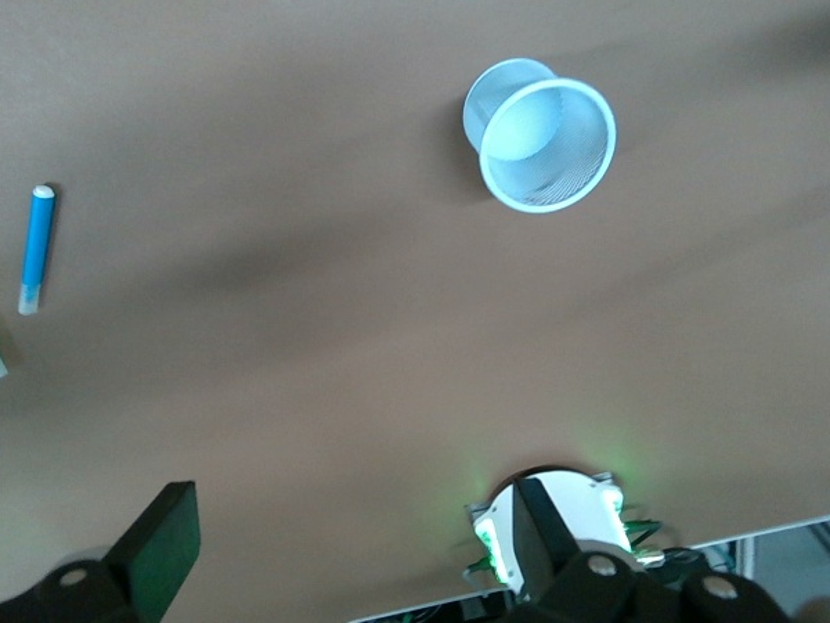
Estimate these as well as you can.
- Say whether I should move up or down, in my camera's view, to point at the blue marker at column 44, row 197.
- up
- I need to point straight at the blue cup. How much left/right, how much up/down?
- 13.8 cm right / 15.8 cm up
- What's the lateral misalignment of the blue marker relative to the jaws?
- 27.3 cm left
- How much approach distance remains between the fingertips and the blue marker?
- 29.4 cm
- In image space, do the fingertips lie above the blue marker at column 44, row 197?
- no
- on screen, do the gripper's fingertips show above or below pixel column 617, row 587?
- above
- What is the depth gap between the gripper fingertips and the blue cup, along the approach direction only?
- 29.1 cm
